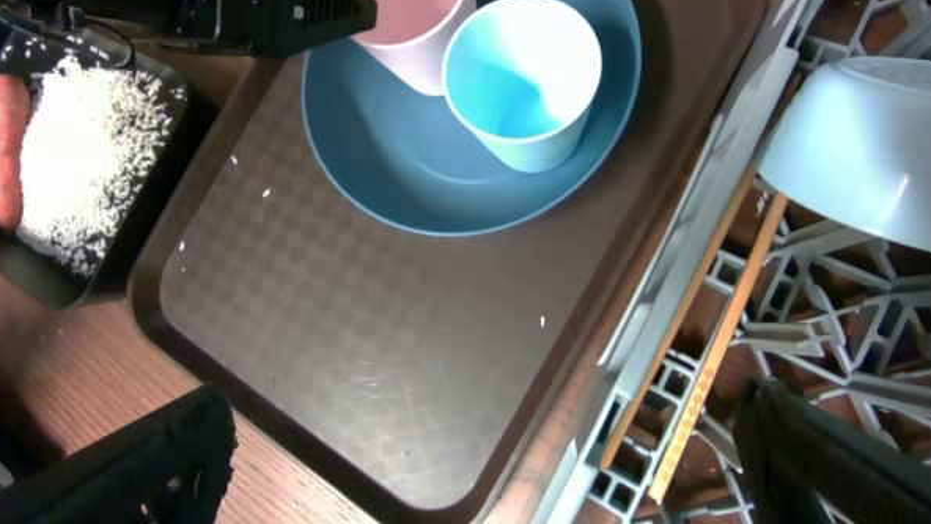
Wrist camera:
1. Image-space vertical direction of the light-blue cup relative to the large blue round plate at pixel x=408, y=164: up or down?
up
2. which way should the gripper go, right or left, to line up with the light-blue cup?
right
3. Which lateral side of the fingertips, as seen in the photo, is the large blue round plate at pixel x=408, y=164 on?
left
